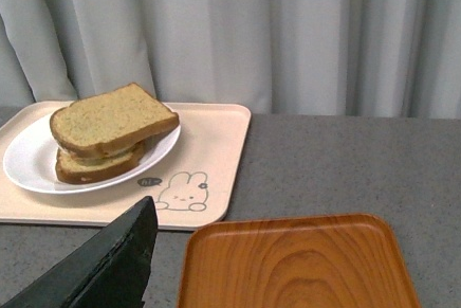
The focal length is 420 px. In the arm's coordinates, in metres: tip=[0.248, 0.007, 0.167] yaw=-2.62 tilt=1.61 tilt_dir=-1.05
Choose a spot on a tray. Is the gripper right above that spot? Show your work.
Tray: at (318, 287)
Spot straight below the gripper: below the image
Offset right in the image ≈ 0.015 m
Offset up in the image ≈ 0.203 m
Image right, in the arm's axes = (cos(yaw), sin(yaw)) = (cos(-2.62), sin(-2.62)) = (-0.867, -0.498)
Image up, in the arm's axes = (-sin(yaw), cos(yaw)) = (0.498, -0.867)
Move = offset right × image right + offset up × image up = 0.015 × (-0.867, -0.498) + 0.203 × (0.498, -0.867) = (0.088, -0.183) m
Target = tip + move = (0.248, 0.007) + (0.088, -0.183) = (0.336, -0.176) m
Length of the move = √(0.088² + (-0.183)²) = 0.203 m
Lined up (within 0.02 m)? 0.203 ≥ 0.02, so no
